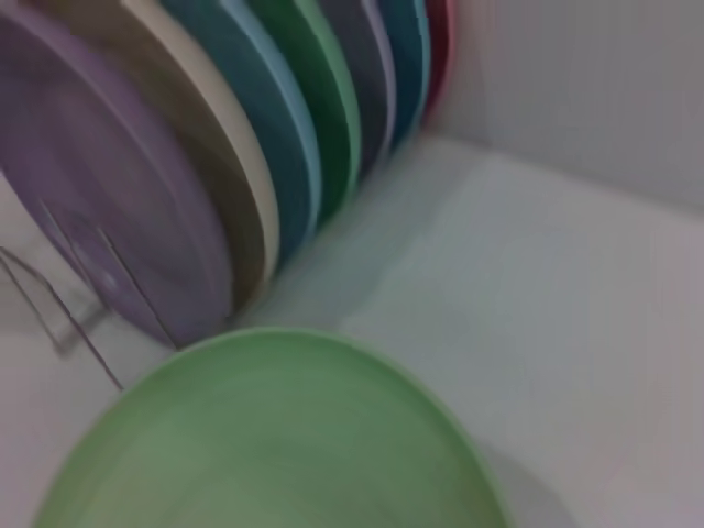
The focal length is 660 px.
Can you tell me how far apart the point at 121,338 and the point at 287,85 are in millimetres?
218

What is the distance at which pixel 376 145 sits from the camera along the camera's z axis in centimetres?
39.1

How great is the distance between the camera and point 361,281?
0.421 metres

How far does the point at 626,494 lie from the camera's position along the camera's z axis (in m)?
0.317

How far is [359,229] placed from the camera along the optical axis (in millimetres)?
452

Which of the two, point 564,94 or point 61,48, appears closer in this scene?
point 61,48

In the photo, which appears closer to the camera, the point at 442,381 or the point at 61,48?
the point at 61,48

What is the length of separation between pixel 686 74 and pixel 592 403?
0.187m

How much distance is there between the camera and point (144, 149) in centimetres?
27.2

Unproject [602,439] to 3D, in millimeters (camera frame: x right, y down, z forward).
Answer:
(121, 87, 335)

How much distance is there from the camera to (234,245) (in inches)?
13.27

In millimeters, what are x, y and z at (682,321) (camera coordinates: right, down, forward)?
(179, 31, 372)

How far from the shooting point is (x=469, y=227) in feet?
1.444

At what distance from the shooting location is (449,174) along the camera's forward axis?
0.474 metres

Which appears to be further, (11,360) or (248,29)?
(11,360)

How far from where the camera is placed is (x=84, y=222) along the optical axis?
38.3 cm

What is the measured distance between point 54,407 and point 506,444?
0.277m

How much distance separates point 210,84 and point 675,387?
0.274 metres

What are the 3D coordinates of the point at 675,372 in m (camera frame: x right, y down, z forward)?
(0.166, 0.056, 0.352)

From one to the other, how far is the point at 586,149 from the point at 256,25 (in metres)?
0.240

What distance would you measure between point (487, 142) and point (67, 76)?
0.297m
